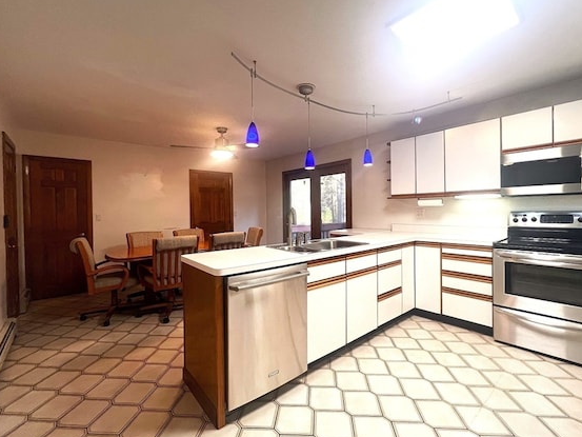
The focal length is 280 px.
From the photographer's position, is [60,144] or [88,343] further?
[60,144]

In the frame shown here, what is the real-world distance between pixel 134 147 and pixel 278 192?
2714mm

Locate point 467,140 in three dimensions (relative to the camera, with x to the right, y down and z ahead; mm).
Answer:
(1860, -816, 2861)

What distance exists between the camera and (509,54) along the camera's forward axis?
203 centimetres

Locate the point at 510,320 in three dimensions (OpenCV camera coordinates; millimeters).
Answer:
(1936, 896, 2393)

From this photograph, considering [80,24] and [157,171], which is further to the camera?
[157,171]

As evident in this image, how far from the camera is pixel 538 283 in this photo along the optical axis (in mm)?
2281

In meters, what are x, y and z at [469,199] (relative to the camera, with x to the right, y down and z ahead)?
(2.05, -0.22, 3.13)

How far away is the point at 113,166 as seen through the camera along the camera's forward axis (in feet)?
15.3

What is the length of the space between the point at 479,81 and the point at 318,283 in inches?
91.3

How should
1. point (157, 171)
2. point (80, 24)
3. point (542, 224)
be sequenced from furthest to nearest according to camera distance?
point (157, 171) → point (542, 224) → point (80, 24)

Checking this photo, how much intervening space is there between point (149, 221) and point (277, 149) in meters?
2.53

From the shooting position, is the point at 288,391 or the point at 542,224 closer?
the point at 288,391

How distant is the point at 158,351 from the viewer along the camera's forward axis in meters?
2.57

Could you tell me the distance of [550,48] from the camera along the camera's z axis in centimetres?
196

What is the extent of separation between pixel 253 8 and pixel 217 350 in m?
1.96

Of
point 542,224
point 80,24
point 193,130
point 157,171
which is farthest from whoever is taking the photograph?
point 157,171

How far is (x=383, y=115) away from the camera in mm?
3390

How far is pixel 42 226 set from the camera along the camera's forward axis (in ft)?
13.8

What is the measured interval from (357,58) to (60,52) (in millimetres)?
2154

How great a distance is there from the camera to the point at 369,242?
2600 mm

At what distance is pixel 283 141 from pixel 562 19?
138 inches

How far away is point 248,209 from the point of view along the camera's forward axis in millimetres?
6200
